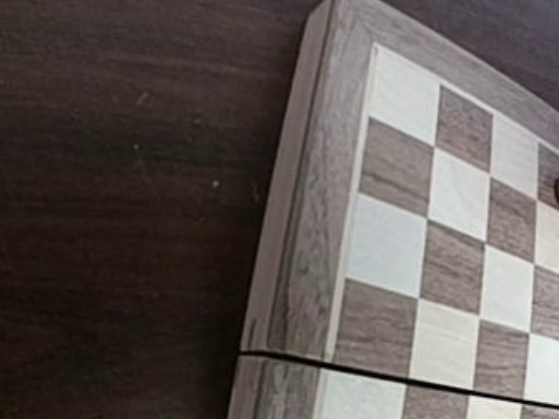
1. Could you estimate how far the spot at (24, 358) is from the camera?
6.1 inches.
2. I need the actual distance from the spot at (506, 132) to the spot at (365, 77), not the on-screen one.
2.9 inches.
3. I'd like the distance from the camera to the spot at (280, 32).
8.7 inches.
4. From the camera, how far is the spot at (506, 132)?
9.1 inches.
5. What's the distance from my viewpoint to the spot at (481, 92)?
9.0 inches.
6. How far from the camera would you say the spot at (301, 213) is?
7.0 inches.
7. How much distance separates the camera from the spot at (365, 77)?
7.9 inches.
